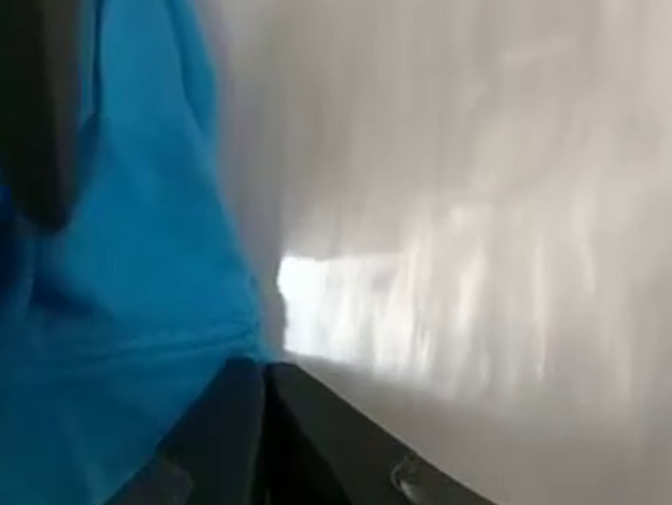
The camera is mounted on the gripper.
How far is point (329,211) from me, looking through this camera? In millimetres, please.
The depth is 120 millimetres.
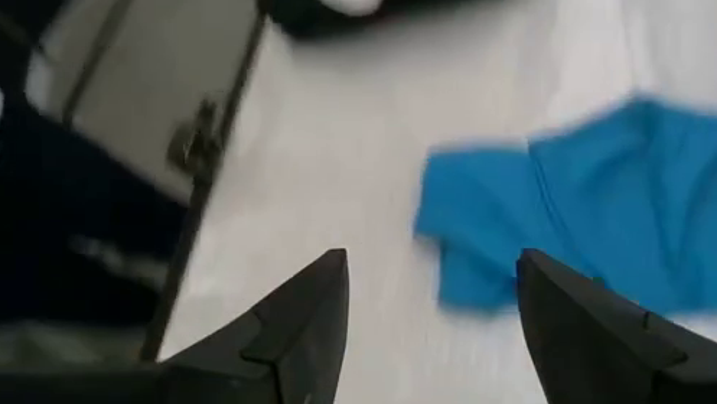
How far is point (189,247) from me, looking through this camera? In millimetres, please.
The depth is 487 millimetres.
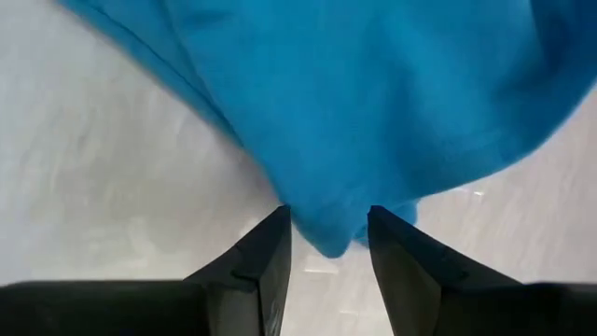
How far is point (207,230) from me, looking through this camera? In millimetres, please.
The depth is 128 millimetres.
